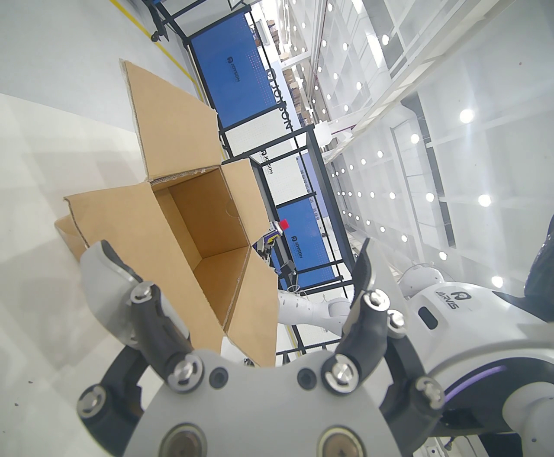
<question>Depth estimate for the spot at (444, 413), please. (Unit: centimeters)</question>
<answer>33.4 centimeters.</answer>
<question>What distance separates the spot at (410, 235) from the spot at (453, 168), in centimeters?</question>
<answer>Around 191.4 centimeters, point to point.</answer>
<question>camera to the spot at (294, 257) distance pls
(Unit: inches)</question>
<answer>Estimated at 139.3 inches.</answer>
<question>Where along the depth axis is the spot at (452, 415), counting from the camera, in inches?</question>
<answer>It's roughly 12.9 inches from the lens.</answer>
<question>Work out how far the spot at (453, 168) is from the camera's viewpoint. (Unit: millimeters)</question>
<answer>3929 millimeters, roughly.</answer>
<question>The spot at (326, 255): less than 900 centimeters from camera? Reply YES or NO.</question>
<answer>YES</answer>
